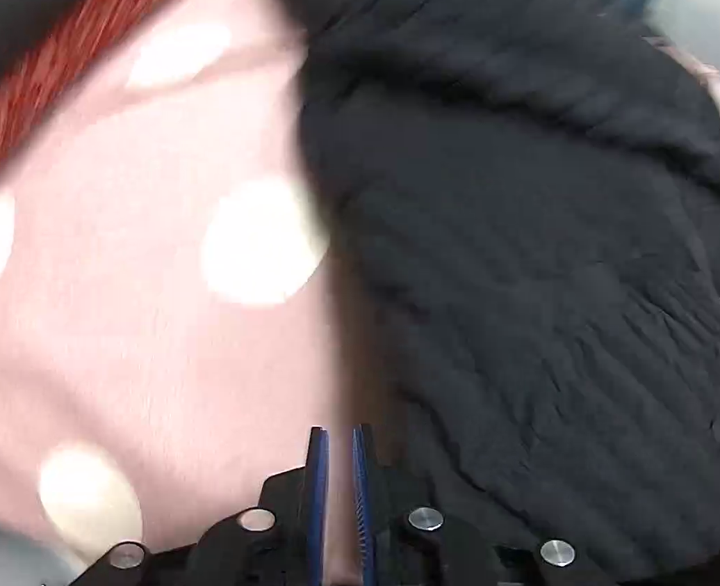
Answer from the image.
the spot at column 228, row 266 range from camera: 23.1cm
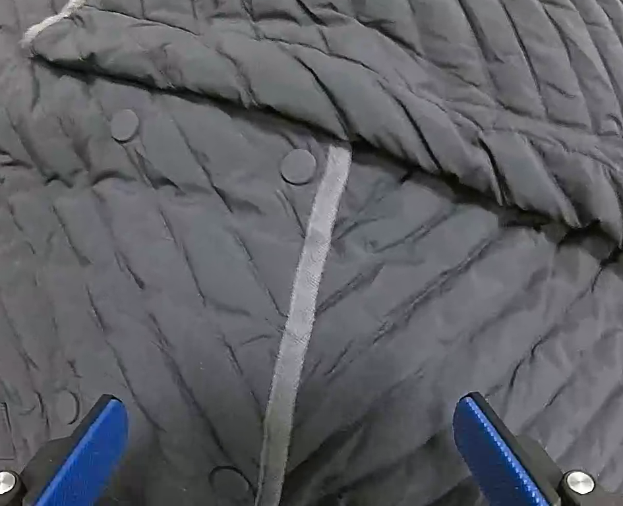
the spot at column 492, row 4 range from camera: 26.1cm
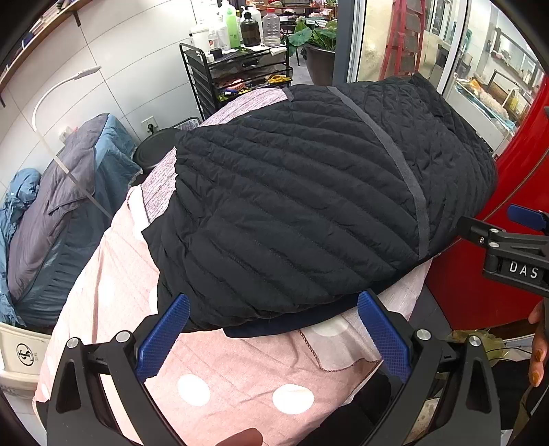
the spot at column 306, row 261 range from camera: 17.3cm
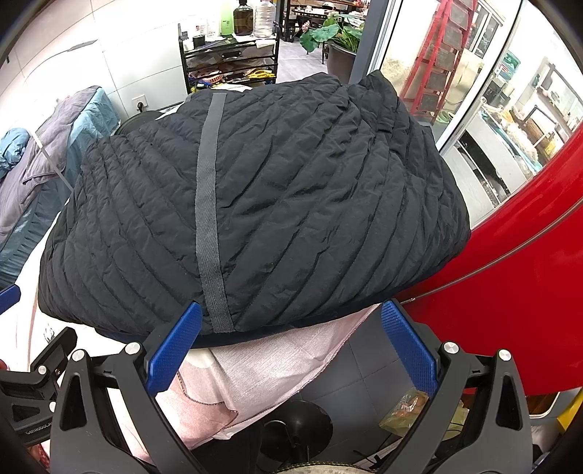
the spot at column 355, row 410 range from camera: 81.5cm
